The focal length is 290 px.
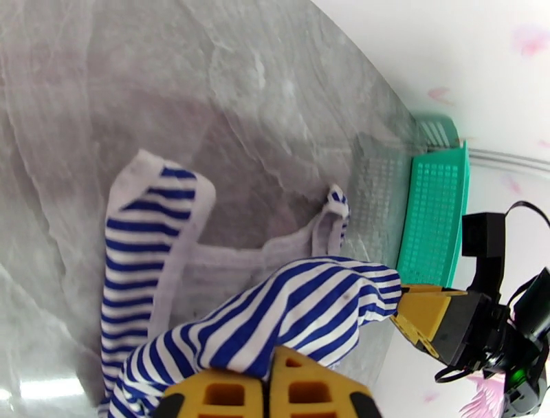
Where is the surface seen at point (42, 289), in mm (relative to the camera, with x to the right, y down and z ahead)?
(-100, 33, 93)

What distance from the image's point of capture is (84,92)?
96 millimetres

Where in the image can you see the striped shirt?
[289,315]

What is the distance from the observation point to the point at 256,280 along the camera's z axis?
19.9 centimetres

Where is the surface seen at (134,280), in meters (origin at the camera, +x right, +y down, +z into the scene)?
(-0.064, 0.031, 0.125)

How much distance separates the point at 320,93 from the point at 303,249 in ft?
0.427

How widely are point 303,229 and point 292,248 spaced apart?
0.018 metres

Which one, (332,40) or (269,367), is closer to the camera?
(269,367)

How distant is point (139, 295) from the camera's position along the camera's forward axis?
129 millimetres

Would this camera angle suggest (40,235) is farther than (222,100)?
No

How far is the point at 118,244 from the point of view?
11.6cm

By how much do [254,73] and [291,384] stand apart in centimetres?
16.8

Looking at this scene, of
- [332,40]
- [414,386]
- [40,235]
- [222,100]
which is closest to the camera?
[40,235]

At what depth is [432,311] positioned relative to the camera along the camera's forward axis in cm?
17.2

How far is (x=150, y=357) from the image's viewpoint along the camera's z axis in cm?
9.2

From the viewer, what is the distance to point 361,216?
0.314 meters

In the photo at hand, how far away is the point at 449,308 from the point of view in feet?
0.551

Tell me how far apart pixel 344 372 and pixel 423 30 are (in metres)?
0.459
